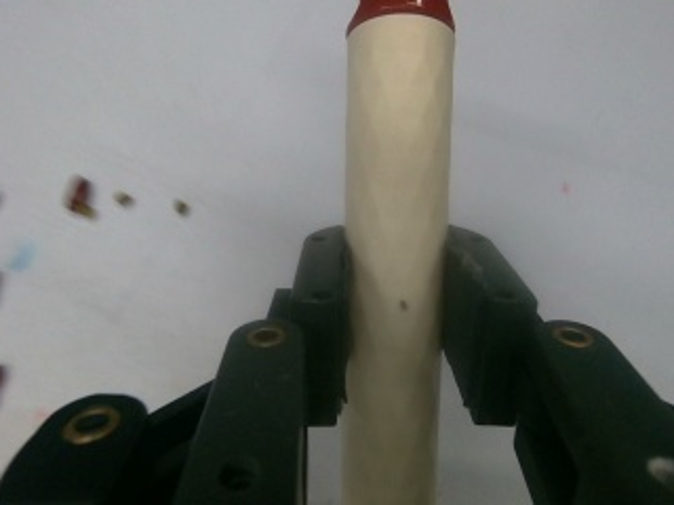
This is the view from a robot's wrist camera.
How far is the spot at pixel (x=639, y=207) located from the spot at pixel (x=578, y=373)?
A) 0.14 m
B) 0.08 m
A
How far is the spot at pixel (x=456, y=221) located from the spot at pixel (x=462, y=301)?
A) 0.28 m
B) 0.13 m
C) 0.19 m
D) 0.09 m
D
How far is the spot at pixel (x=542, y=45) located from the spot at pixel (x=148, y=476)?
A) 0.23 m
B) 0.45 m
A
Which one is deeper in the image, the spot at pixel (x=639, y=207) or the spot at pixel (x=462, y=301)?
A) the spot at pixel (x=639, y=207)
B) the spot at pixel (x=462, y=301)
A
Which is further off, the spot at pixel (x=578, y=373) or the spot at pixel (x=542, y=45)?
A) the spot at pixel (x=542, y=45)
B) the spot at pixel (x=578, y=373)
A
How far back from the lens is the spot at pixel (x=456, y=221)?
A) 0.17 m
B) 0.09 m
A
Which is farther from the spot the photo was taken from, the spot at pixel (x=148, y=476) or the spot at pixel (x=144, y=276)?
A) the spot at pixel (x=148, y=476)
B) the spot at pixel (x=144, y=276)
B
